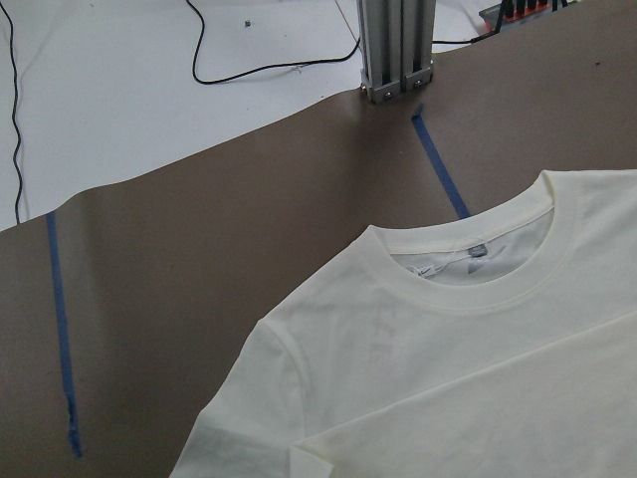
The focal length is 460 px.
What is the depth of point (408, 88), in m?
0.468
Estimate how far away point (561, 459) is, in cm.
33.9
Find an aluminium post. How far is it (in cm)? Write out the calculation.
Location: (395, 50)
Endpoints: (361, 51), (432, 51)
Size in the image = 432 - 361 = 71 px
Actual size ≈ 7.0 cm
Distance from the camera = focal length × actual size / size in the image = 460 × 7.0 / 71 = 45.4 cm
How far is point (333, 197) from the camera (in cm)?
44.9
